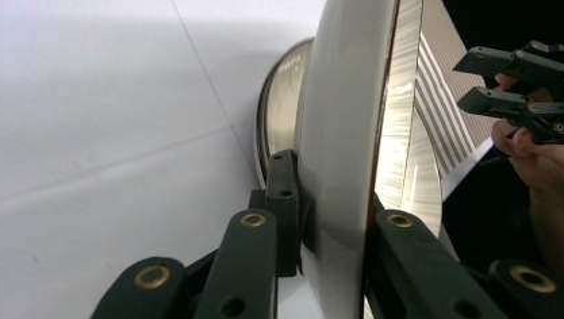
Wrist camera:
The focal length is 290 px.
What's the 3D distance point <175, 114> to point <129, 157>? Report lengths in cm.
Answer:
~3.8 centimetres
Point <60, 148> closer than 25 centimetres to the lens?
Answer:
Yes.
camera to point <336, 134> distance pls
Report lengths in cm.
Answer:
It's about 7.0 centimetres away.
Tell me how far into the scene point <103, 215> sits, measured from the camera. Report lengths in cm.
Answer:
It's 14.0 centimetres away.
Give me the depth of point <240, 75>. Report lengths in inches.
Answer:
About 8.4 inches from the camera.
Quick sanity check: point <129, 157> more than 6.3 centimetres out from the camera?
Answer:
Yes.
